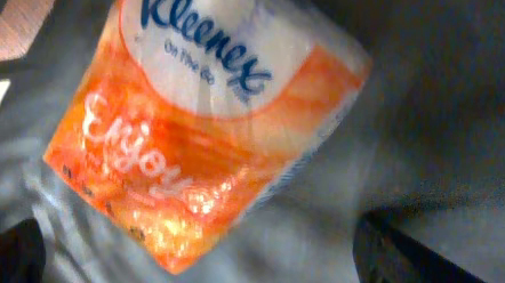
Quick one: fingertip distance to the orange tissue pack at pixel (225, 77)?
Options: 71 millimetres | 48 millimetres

48 millimetres

